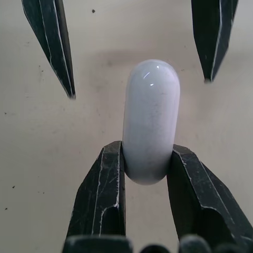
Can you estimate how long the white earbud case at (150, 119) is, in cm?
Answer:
Somewhere around 5.0 centimetres.
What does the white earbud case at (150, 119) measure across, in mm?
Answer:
Looks like 21 millimetres.
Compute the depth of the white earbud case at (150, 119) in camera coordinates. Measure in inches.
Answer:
I'd estimate 3.0 inches.
